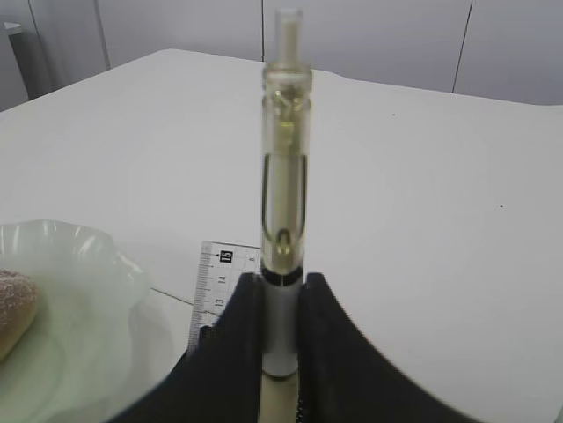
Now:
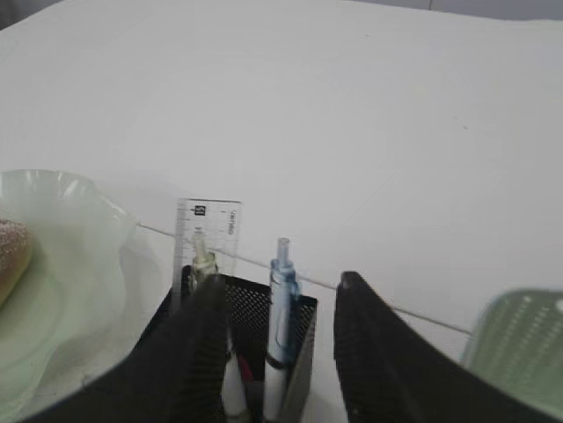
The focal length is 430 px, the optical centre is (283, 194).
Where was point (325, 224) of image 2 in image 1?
[354, 296]
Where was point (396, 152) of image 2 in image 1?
[429, 224]
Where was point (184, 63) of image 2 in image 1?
[213, 133]
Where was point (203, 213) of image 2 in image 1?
[229, 260]
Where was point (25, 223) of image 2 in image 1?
[35, 278]
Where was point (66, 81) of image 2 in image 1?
[97, 145]
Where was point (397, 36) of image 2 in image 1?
[423, 115]
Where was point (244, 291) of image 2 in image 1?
hidden
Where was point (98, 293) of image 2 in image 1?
[102, 359]
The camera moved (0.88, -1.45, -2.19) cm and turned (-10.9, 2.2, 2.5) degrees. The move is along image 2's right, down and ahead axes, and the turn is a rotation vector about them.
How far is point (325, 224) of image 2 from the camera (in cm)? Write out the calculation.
Same point in image 1: (354, 296)
Lens distortion: small
With the camera's turn undone = (354, 296) rotated by (10.9, -2.2, -2.5) degrees = (338, 209)
Parallax in y = 209 - 224 = -15 px
Pixels from centre = 209 - 194 = 15 px
Depth = (focal length * move down - pixels from centre * move ahead) / parallax = (430 * (-1.45) - 15 * (-2.19)) / (-15) = (-623.5 - (-32.85)) / (-15) = -590.65 / (-15) = 39.4 cm
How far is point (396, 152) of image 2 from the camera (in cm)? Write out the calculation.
Same point in image 1: (429, 224)
Lens distortion: small
With the camera's turn undone = (429, 224) rotated by (10.9, -2.2, -2.5) degrees = (411, 136)
Parallax in y = 136 - 152 = -16 px
Pixels from centre = 136 - 194 = -58 px
Depth = (focal length * move down - pixels from centre * move ahead) / parallax = (430 * (-1.45) - (-58) * (-2.19)) / (-16) = (-623.5 - 127.02) / (-16) = -750.52 / (-16) = 46.9 cm
